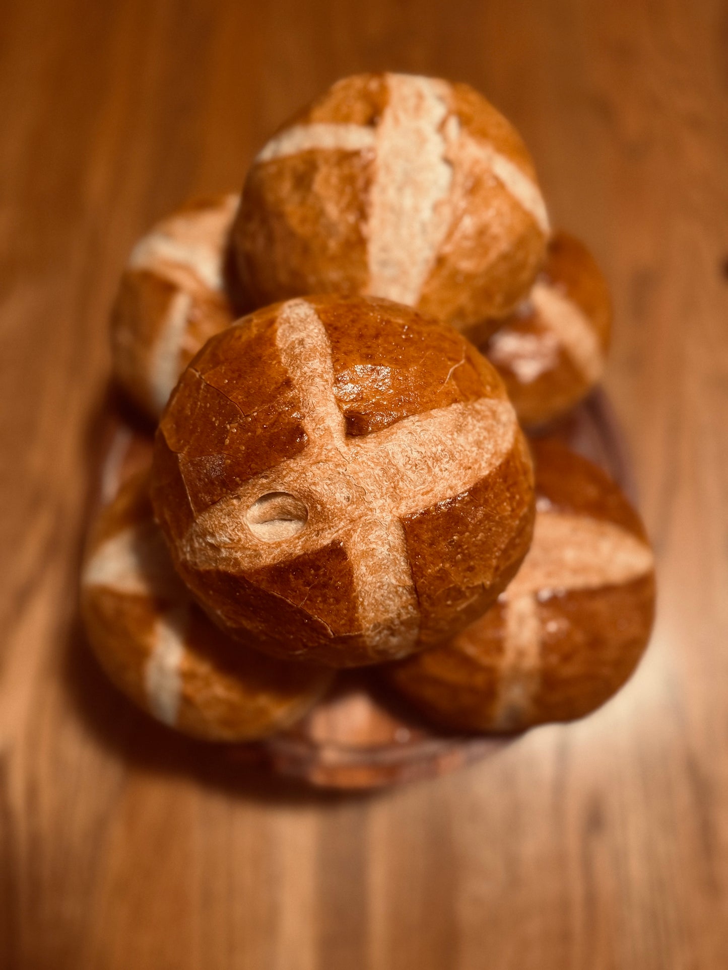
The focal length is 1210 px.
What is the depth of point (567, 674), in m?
0.398
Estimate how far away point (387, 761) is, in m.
0.432
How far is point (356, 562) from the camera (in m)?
0.324
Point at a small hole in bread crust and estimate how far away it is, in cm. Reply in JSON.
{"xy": [277, 516], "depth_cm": 33.2}
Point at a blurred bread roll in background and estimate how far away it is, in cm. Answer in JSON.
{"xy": [393, 202], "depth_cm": 36.5}
